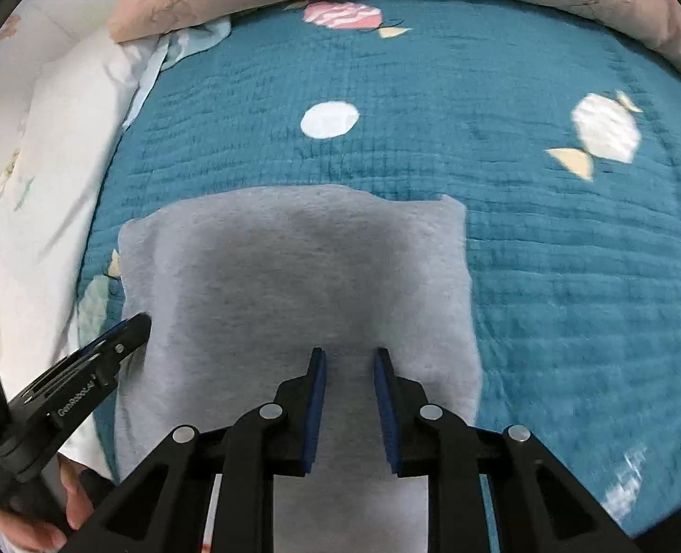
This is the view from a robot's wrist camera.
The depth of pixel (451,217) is fourteen centimetres.
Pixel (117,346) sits fifteen centimetres from the camera.
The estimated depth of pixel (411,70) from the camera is eighteen centimetres.
